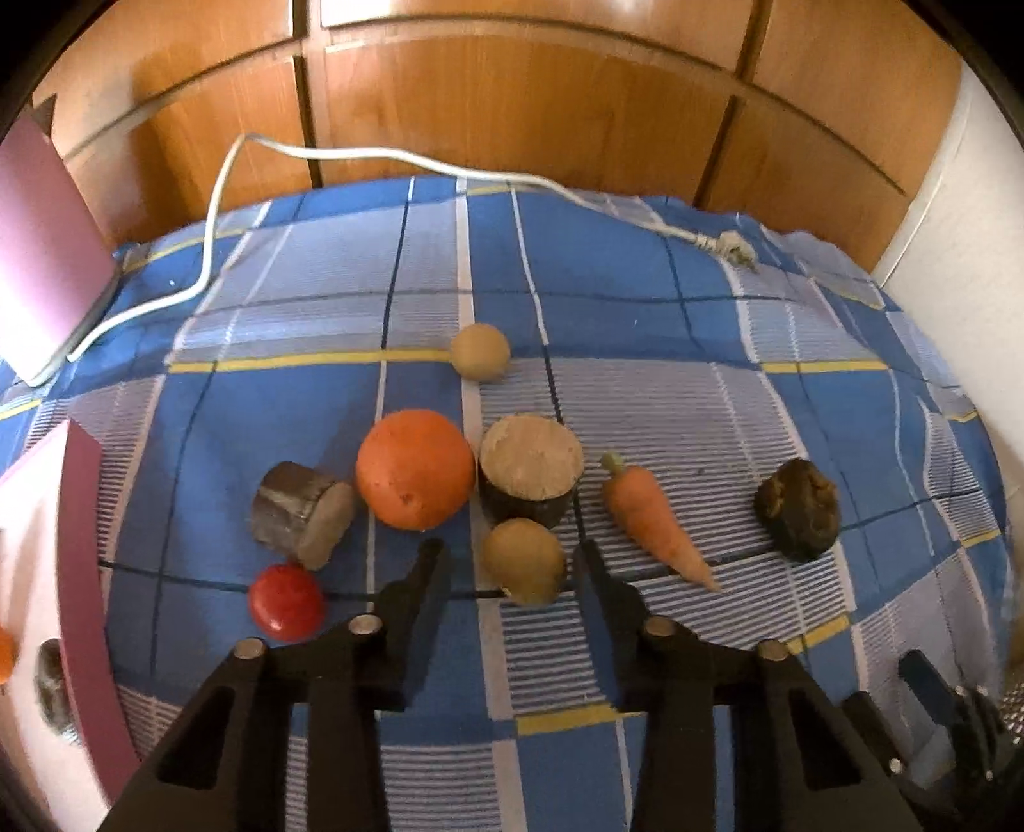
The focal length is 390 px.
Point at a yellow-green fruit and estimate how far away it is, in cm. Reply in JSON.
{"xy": [524, 559], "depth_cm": 11.4}
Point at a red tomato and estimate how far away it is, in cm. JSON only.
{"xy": [286, 599], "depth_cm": 9.7}
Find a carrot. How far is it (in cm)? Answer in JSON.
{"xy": [634, 498], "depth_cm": 13.1}
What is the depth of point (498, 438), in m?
0.13
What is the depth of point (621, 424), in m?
0.17
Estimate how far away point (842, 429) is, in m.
0.19
